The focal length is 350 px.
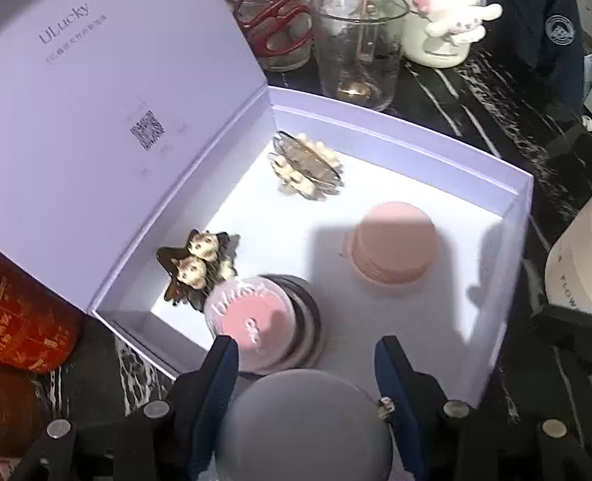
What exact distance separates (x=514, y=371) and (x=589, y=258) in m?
0.161

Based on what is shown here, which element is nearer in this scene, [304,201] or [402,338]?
[402,338]

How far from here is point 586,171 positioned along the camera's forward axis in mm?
268

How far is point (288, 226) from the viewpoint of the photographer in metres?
0.268

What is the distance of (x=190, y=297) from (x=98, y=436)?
151 mm

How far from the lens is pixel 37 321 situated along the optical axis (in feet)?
0.637

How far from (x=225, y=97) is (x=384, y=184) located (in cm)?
14.5

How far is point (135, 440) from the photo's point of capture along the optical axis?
0.062 m

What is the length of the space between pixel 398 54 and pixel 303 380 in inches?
11.18

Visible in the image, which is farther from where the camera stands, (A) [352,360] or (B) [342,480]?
(A) [352,360]

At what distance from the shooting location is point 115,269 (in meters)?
0.201

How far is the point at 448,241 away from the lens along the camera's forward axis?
0.808 feet

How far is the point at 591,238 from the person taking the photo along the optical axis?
0.077 metres

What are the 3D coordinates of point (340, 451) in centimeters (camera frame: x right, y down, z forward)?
(1.1, 5.3, 7.5)

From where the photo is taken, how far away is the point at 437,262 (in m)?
0.240

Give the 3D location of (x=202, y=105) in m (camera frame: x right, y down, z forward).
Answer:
(-0.067, -0.096, 0.226)

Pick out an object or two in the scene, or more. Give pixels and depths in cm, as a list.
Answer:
- white plush-decorated jar (442,10): 27.5 cm
- open lilac box (523,206): 20.0 cm
- pink-topped jar (262,324): 18.9 cm
- pink round case (394,243): 20.9 cm
- grey round jar (304,453): 7.5 cm
- dark bear hair clip (200,265): 21.5 cm

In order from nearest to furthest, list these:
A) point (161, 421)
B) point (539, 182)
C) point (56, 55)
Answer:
point (161, 421)
point (56, 55)
point (539, 182)
